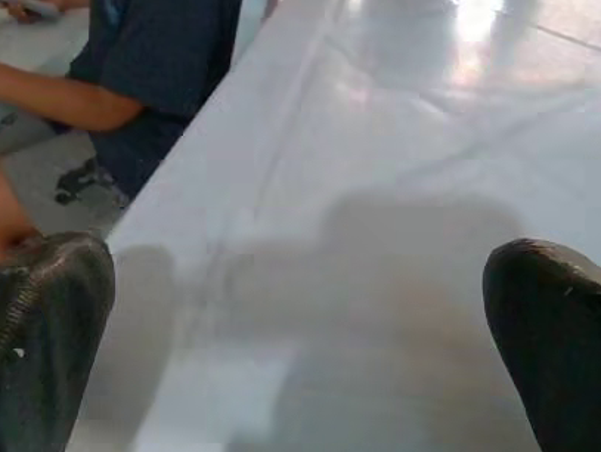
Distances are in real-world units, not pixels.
Q: Any idea how far pixel (377, 11) is from pixel (245, 158)?
A: 0.184 metres
Q: Any idea how far pixel (408, 80) is from pixel (319, 296)?
A: 0.141 metres
Q: Any idea how far pixel (36, 276) is from pixel (395, 238)?
A: 0.098 metres
Q: What depth would a depth sensor at the camera report for pixel (36, 276)?
A: 0.075 metres
Q: Which is farther out, pixel (319, 296) or pixel (395, 238)?
A: Pixel (395, 238)
Q: What is the distance between the camera and pixel (377, 11)?
A: 0.334 metres
Q: How far into the scene is pixel (245, 158), counting from the camera?
A: 0.189 metres
Q: Give me the depth of pixel (408, 80).
A: 0.247 metres
